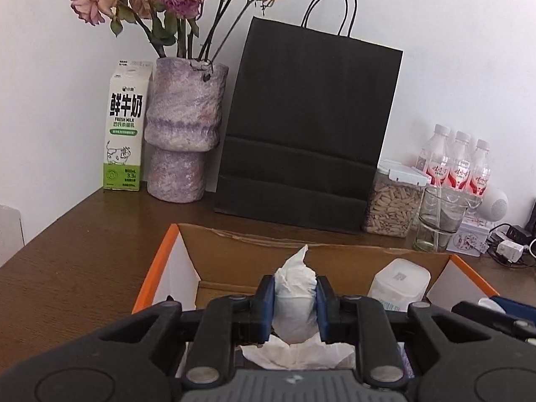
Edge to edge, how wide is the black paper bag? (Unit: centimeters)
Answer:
~24.9 cm
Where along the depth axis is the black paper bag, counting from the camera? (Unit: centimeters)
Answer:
~48.7 cm
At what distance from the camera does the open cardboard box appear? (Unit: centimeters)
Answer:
~30.4 cm
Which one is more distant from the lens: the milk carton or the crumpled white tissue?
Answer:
the milk carton
